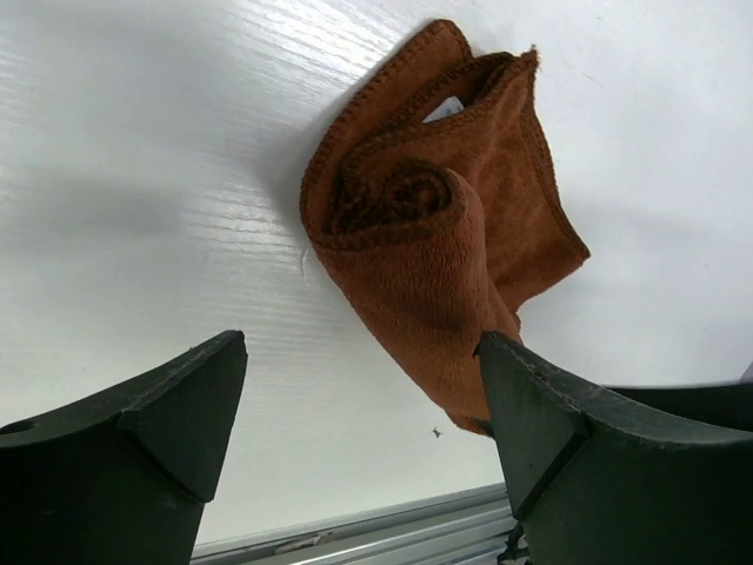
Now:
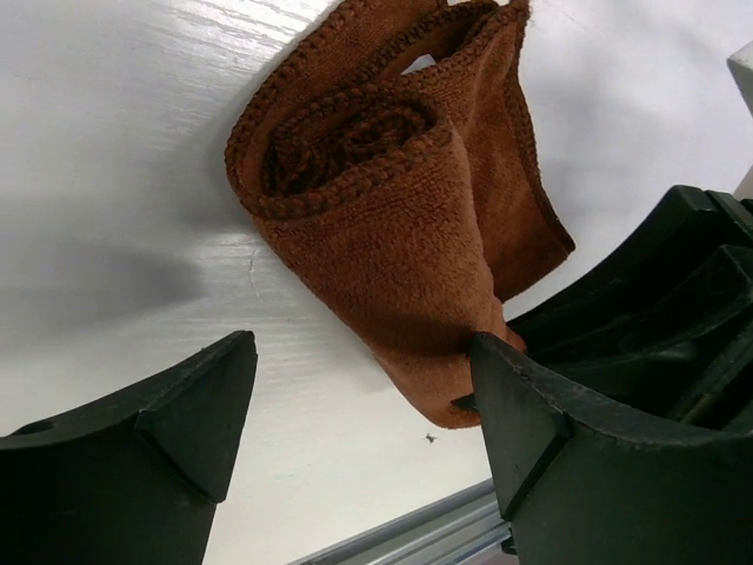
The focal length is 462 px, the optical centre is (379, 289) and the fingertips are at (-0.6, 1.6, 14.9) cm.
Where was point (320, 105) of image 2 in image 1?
[371, 143]
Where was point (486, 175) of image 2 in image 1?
[504, 193]
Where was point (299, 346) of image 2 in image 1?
[333, 327]
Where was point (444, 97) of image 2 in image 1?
[469, 134]
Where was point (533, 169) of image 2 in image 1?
[550, 187]
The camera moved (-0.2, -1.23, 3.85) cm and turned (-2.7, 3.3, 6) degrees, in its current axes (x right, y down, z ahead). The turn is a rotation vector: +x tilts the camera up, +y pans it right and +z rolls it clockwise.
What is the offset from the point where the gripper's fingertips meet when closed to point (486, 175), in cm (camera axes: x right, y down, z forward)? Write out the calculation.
In image 1: (504, 193)
Lens distortion: small
Corrected for the turn = (504, 193) rotated by (2.7, -3.3, -6) degrees = (465, 160)
Parallax in x = 465 − 486 = -21 px
Pixels from centre = 465 − 379 = 86 px
Depth = (focal length × move right − pixels from centre × move ahead) ÷ parallax = (462 × (-0.2) − 86 × 3.85) ÷ (-21) = (-92.4 − 331.1) ÷ (-21) = -423.5 ÷ (-21) = 20.2 cm
Right of the camera = (x − centre x) × depth ÷ focal length = (486 − 379) × 20.2 ÷ 462 = 4.7 cm
Down from the camera = (y − centre y) × depth ÷ focal length = (175 − 289) × 20.2 ÷ 462 = -5.0 cm
Offset = (right, down, depth) − fingertips = (4.7, -5.0, 20.2) − (-0.6, 1.6, 14.9) = (5.3, -6.6, 5.3) cm
Between the fingers? no
